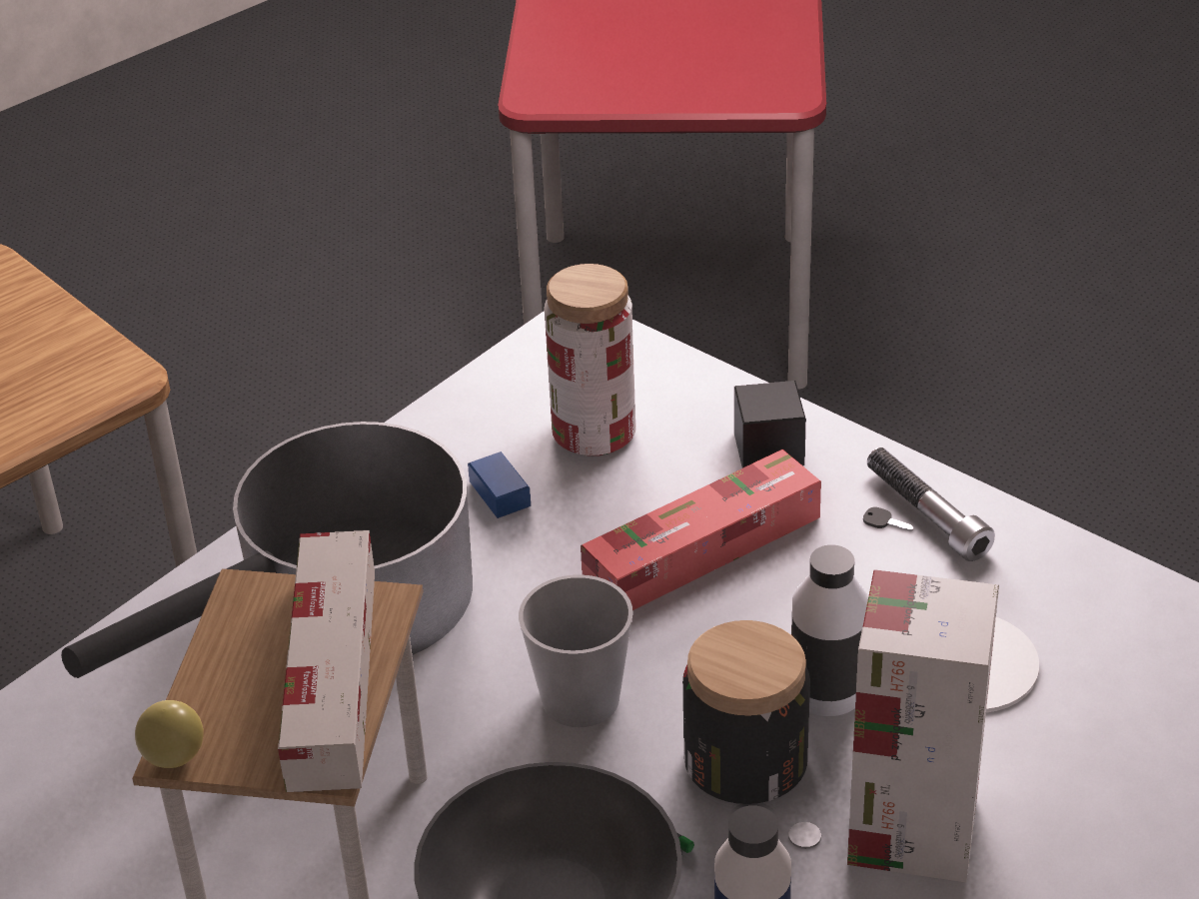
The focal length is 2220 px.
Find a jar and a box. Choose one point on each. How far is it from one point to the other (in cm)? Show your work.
Jar: at (745, 712), depth ≈ 143.4 cm
Box: at (705, 528), depth ≈ 165.3 cm
Gap in the image plane ≈ 11.2 cm
Depth gap = 165.3 - 143.4 = 21.9 cm
Total distance = √(gap in the image plane² + depth gap²) = √(11.2² + 21.9²) = 24.6 cm
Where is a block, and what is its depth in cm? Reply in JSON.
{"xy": [499, 484], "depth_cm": 172.7}
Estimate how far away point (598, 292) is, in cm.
170.6
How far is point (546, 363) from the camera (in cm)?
188.4
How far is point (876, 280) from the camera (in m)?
3.420
